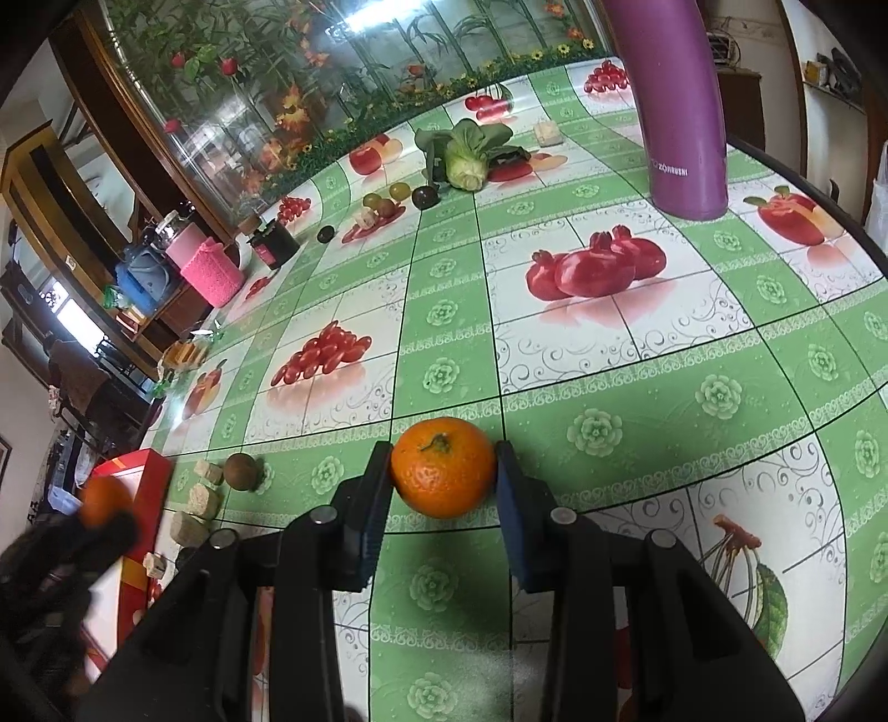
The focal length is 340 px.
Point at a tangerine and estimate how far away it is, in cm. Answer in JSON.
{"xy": [443, 467], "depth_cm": 9.9}
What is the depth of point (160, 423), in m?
0.339
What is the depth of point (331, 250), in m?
0.377
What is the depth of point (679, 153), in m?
0.139
